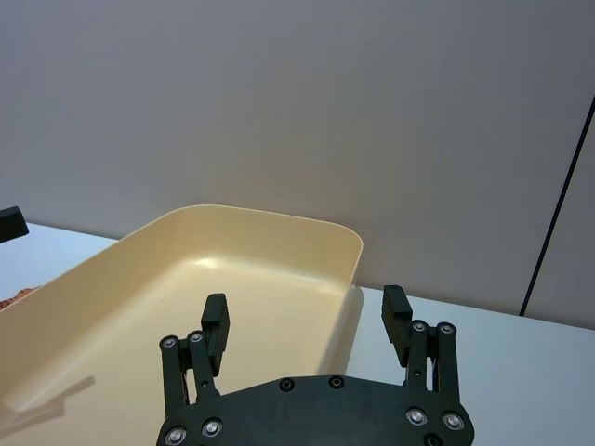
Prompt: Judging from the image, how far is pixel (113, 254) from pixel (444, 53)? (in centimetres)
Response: 38.5 centimetres

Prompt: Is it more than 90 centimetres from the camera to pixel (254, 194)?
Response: no

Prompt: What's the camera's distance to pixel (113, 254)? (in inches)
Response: 15.0 inches

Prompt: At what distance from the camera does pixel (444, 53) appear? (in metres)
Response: 0.342 metres

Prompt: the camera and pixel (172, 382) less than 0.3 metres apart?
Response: yes

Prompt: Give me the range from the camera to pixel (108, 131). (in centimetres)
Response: 48.1 centimetres

